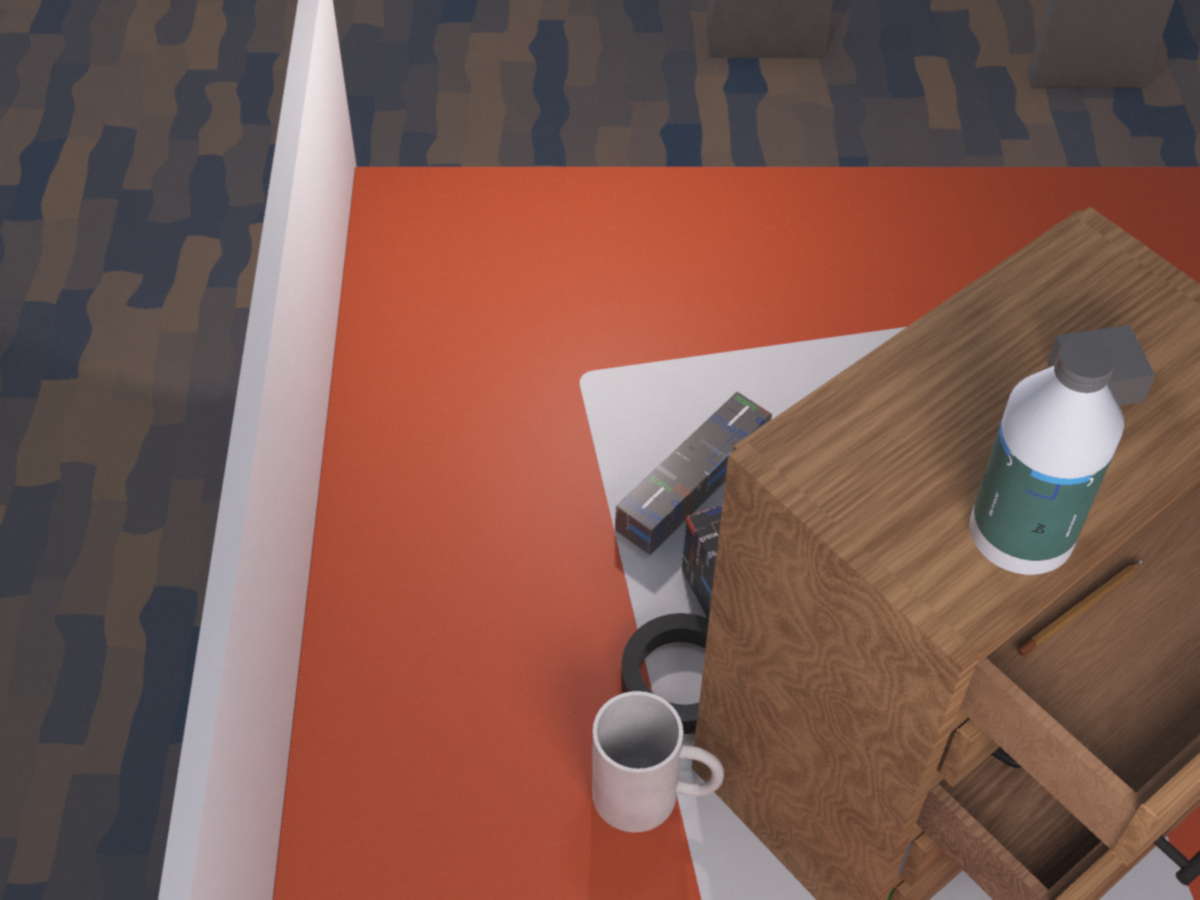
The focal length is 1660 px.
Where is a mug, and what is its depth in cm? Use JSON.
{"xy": [641, 745], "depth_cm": 140.3}
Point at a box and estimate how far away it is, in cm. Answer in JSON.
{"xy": [687, 475], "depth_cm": 155.4}
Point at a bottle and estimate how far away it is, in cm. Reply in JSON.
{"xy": [1048, 460], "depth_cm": 92.5}
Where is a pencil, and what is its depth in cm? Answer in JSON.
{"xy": [1077, 609], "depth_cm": 108.6}
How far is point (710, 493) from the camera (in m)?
1.586
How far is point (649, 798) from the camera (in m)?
1.334
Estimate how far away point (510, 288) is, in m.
1.751
